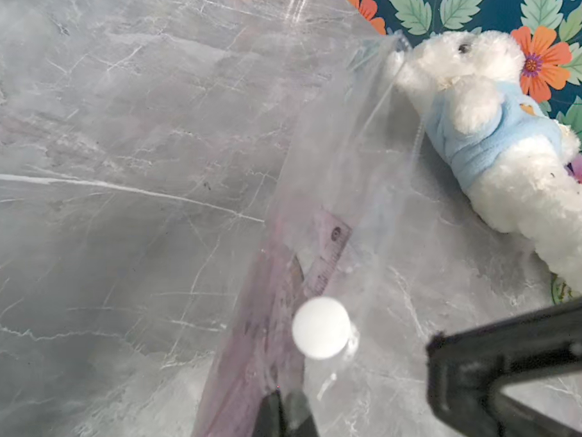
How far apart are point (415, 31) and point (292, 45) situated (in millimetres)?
218

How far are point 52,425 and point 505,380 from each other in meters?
0.26

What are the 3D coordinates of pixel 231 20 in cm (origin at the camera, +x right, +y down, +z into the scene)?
(-7.1, -22.2, 49.1)

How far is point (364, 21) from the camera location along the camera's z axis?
57.2 cm

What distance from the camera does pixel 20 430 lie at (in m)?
0.26

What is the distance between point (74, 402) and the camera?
27.3 centimetres

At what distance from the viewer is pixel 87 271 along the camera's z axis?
1.020 feet

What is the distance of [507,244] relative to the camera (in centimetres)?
44.6

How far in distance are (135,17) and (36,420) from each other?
0.36 metres

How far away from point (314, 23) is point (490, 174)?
11.46 inches

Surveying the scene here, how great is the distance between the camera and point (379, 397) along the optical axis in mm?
331

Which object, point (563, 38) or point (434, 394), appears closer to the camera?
point (434, 394)

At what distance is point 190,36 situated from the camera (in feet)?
1.50

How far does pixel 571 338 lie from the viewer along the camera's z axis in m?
0.09

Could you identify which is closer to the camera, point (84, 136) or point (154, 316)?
point (154, 316)

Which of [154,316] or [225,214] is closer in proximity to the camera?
[154,316]

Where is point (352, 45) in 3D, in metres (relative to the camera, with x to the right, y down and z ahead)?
(0.078, -0.210, 0.535)
